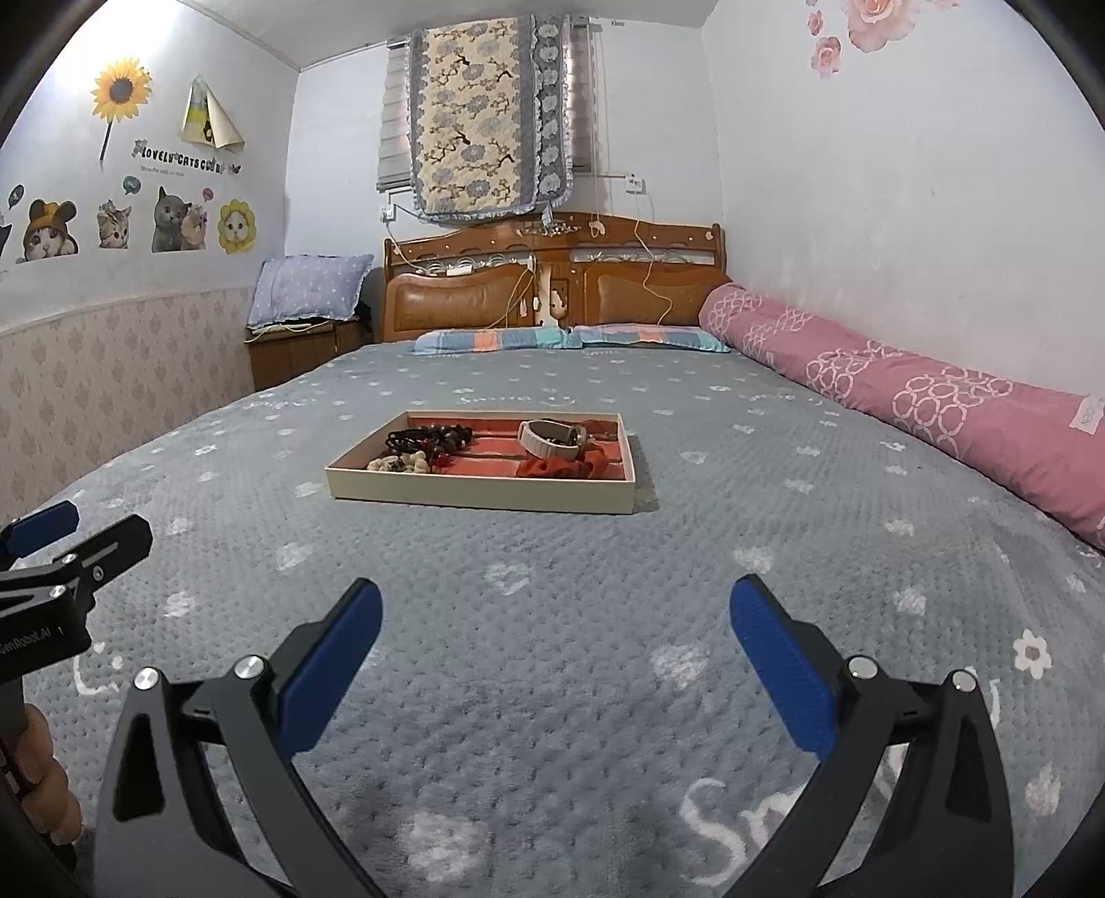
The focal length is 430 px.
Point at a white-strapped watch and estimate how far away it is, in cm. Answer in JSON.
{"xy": [543, 438], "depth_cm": 48.8}
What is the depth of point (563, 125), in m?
1.69
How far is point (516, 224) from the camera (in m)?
1.96
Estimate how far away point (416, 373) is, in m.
1.22
